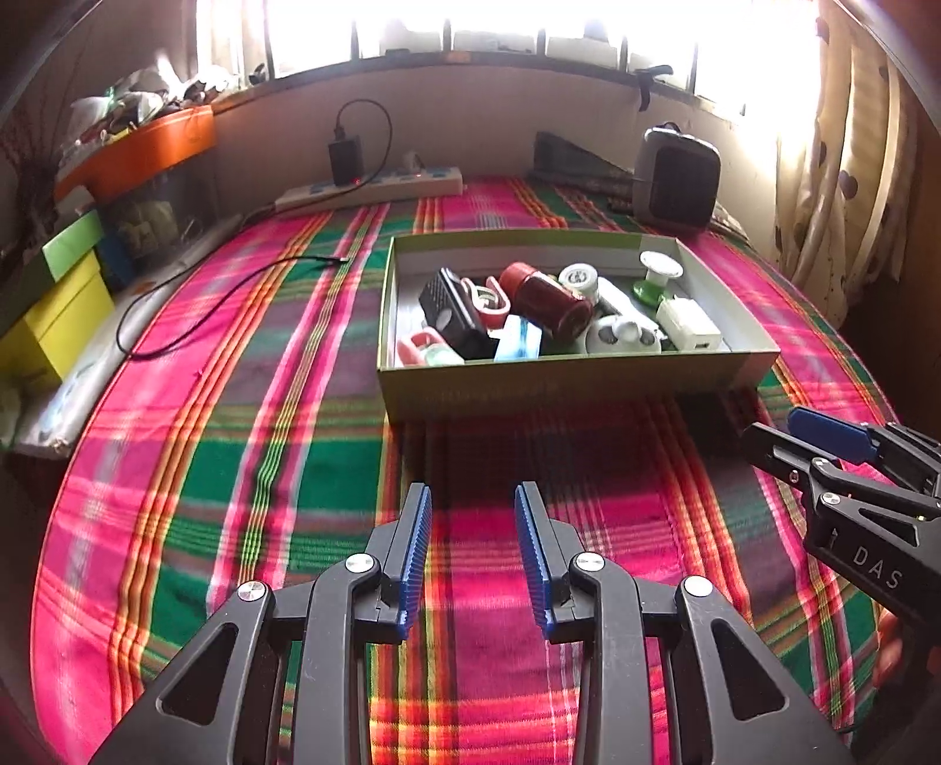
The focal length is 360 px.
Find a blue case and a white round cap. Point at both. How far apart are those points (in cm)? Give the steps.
Blue case: at (518, 342), depth ~ 19.0 cm
White round cap: at (623, 333), depth ~ 18.8 cm
Gap in the image plane ~ 6.1 cm
Depth gap = 19.0 - 18.8 = 0.2 cm
Total distance = sqrt(gap in the image plane**2 + depth gap**2) = sqrt(6.1**2 + 0.2**2) = 6.1 cm
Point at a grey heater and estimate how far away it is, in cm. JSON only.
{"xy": [677, 174], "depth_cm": 31.8}
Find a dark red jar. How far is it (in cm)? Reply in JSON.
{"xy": [547, 298], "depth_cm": 19.6}
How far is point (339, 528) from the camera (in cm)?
13.8
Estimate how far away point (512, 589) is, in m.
0.12
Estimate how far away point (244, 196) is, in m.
0.46
